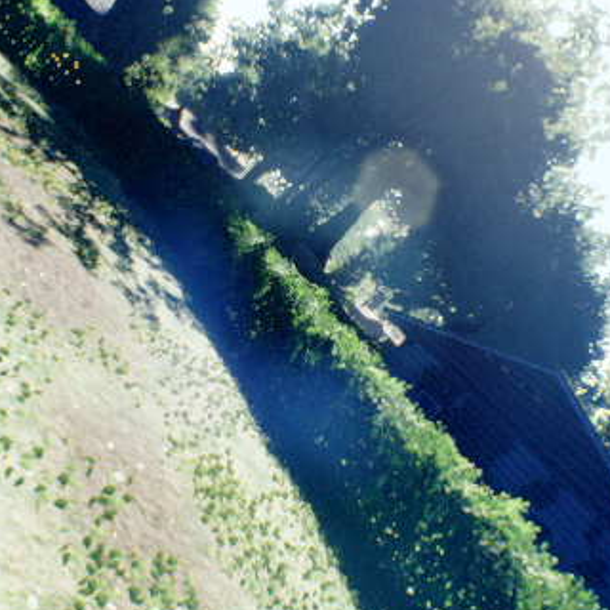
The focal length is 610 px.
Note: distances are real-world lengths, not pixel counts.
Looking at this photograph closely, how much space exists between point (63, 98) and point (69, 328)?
1878 centimetres

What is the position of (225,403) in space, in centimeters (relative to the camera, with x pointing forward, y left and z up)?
(1073, 138, -169)

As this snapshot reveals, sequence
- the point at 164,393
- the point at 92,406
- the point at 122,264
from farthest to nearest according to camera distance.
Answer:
the point at 122,264 → the point at 164,393 → the point at 92,406

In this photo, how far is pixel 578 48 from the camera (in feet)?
150

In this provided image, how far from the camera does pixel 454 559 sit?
933 centimetres

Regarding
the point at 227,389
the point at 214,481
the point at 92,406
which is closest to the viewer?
the point at 92,406

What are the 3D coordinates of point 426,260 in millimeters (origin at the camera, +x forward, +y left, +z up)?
(61645, -12269, 4674)

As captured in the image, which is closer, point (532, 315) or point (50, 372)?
point (50, 372)

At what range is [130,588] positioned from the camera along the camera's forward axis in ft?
15.6

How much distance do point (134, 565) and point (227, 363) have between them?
8.14 metres

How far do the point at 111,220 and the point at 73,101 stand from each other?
1123cm

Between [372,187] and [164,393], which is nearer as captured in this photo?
[164,393]

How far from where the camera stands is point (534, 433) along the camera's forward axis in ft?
57.5

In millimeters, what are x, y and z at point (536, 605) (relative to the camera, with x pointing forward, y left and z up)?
(8554, -3187, -4103)

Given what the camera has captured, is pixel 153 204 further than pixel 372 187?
No

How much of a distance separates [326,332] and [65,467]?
8795 mm

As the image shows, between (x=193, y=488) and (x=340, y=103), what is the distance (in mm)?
51334

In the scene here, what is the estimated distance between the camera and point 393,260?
210ft

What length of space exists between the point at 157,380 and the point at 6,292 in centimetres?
237

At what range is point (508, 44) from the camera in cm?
4701

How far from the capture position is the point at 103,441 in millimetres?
6223

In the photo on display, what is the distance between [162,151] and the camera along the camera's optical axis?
23436mm

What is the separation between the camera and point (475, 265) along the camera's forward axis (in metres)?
54.0
